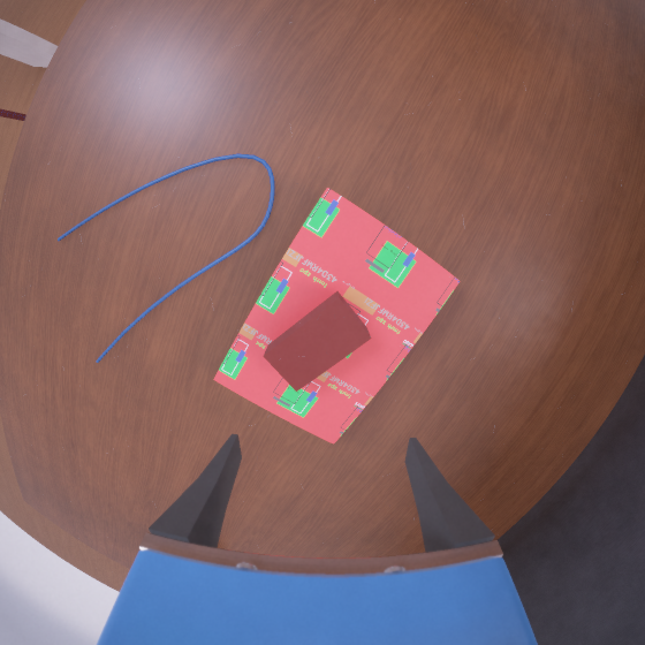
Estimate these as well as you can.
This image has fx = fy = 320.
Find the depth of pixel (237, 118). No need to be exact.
215 mm.
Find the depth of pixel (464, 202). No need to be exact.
235 mm.
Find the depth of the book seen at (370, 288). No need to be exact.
230 mm.
